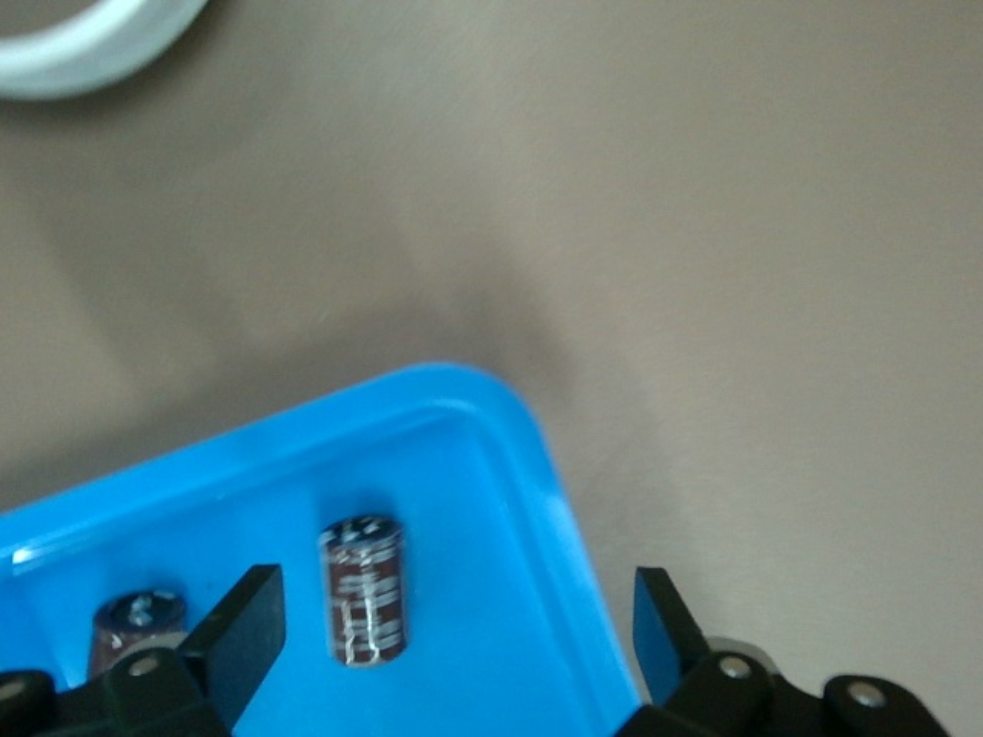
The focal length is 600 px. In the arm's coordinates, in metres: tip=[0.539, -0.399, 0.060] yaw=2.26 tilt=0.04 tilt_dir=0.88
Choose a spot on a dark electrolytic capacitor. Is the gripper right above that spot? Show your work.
Dark electrolytic capacitor: at (364, 608)
Spot straight below the gripper: (468, 517)
Error right in the image ~ -0.035 m
Error up in the image ~ -0.023 m
Image right, in the arm's axes = (cos(yaw), sin(yaw)) = (cos(2.26), sin(2.26)) = (-0.636, 0.772)
Image up, in the arm's axes = (-sin(yaw), cos(yaw)) = (-0.772, -0.636)
Move = error right * image right + error up * image up = -0.035 * (-0.636, 0.772) + (-0.023) * (-0.772, -0.636) = (0.040, -0.012) m
Goal = tip + move = (0.539, -0.399) + (0.040, -0.012) = (0.579, -0.411) m
Length of the move = sqrt(0.040**2 + (-0.012)**2) = 0.042 m
Lined up (within 0.02 m)? 0.042 >= 0.02, so no
